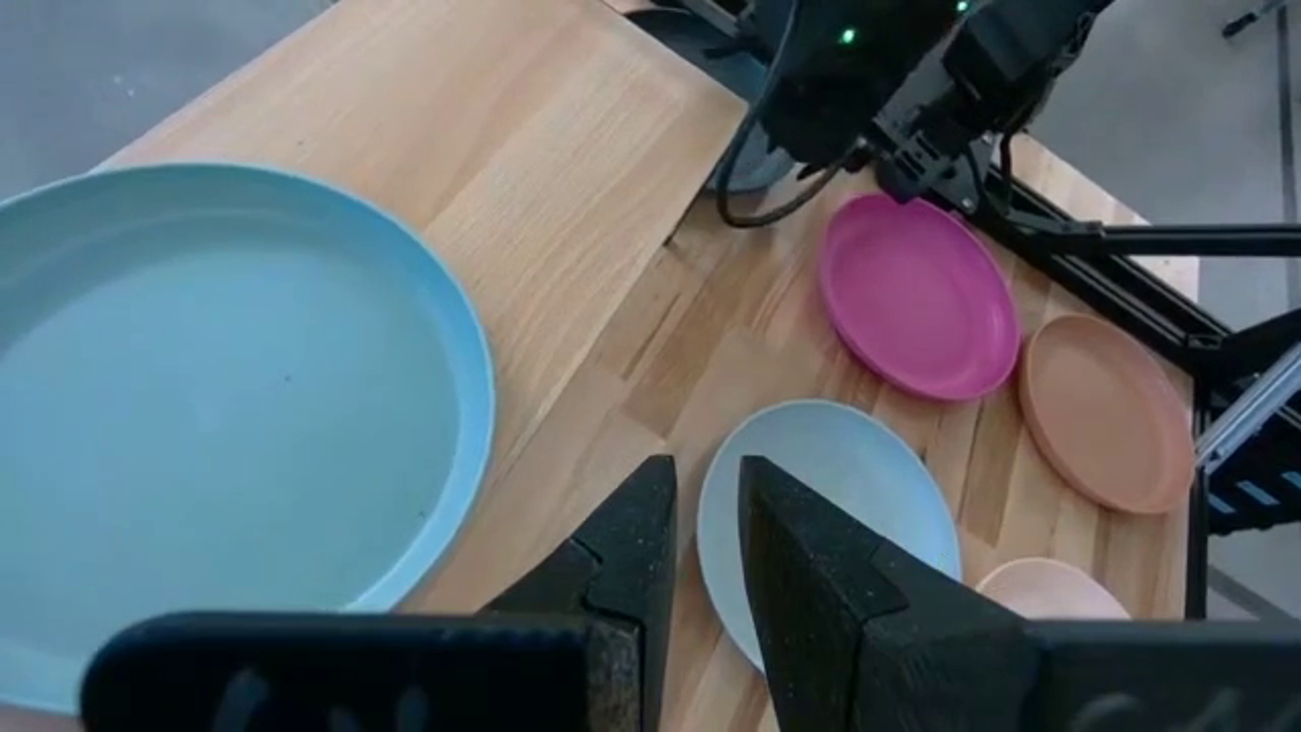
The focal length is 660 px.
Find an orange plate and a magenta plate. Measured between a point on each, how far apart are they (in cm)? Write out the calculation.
Orange plate: at (1100, 399), depth ≈ 61.0 cm
Magenta plate: at (915, 287), depth ≈ 58.5 cm
Gap across the image ≈ 21.0 cm
Depth gap = 61.0 - 58.5 = 2.5 cm
Total distance = √(gap across the image² + depth gap²) = √(21.0² + 2.5²) = 21.1 cm
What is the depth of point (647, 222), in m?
0.33
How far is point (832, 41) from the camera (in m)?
0.36
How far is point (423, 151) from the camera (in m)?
0.30
